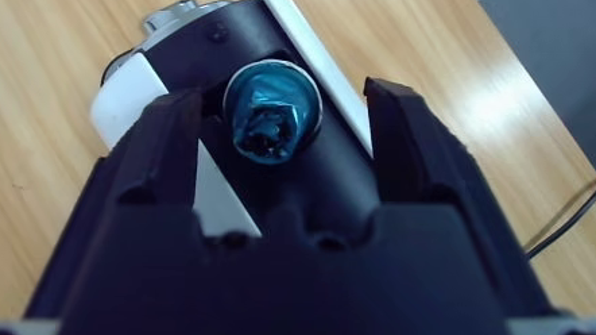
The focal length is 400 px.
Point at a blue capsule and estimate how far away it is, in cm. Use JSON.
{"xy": [269, 114], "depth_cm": 12.8}
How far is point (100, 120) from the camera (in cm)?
14.8
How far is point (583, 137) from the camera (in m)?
1.489
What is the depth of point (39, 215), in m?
0.301
